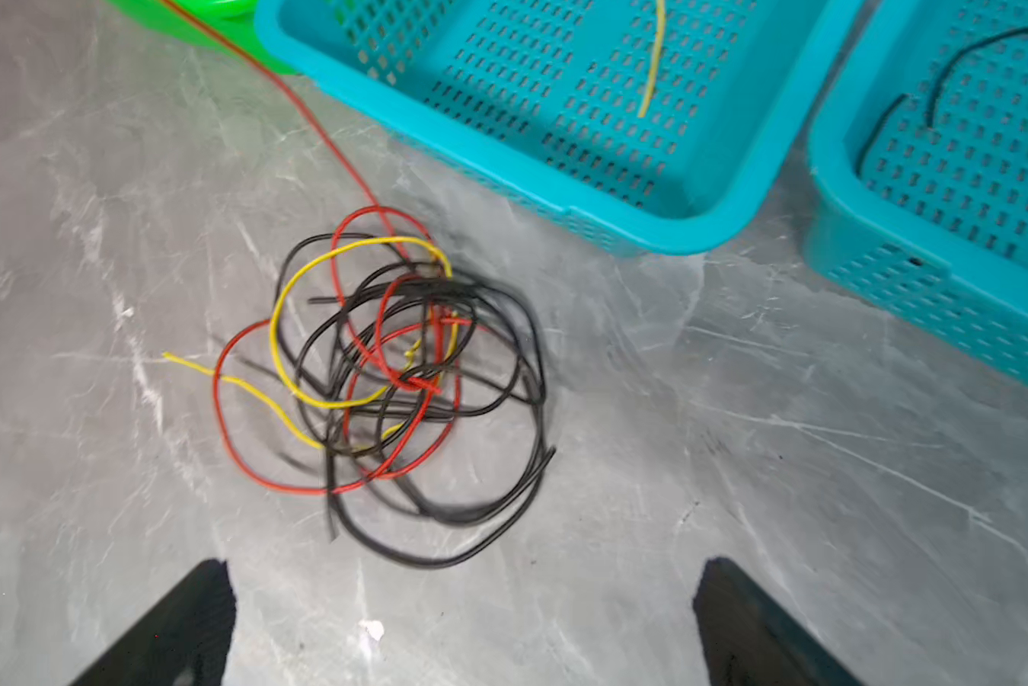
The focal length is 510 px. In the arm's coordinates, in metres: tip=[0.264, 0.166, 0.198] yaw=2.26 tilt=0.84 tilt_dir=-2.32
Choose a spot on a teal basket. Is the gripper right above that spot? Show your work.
Teal basket: pixel (984, 219)
Spot straight below the gripper: (527, 539)
Gap right in the picture ≈ 0.258 m
Gap up in the picture ≈ 0.156 m
Picture right, in the arm's axes = (cos(yaw), sin(yaw)) = (cos(2.26), sin(2.26)) = (-0.636, 0.772)
Picture up, in the arm's axes = (-sin(yaw), cos(yaw)) = (-0.772, -0.636)
Move = gap right * picture right + gap up * picture up = 0.258 * (-0.636, 0.772) + 0.156 * (-0.772, -0.636) = (-0.285, 0.100) m
Target = tip + move = (0.264, 0.166) + (-0.285, 0.100) = (-0.021, 0.266) m
Distance to move = sqrt((-0.285)^2 + 0.100^2) = 0.302 m
Lined up (within 0.02 m)? 0.302 >= 0.02, so no
